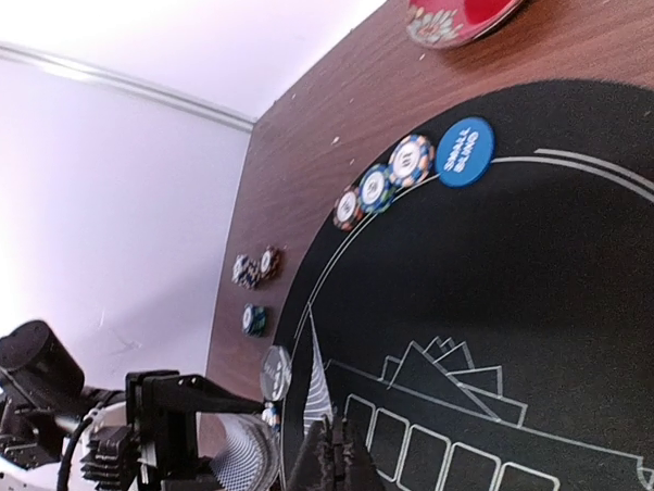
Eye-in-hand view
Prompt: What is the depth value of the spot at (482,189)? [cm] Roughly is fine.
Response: 21 centimetres.

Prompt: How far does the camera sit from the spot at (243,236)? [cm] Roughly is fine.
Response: 60 centimetres.

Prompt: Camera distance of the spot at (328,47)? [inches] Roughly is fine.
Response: 20 inches.

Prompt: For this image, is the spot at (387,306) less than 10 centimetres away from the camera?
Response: No.

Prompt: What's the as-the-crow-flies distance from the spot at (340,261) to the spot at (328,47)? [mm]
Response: 372 millimetres.

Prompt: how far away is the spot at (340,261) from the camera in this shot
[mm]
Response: 330 millimetres.

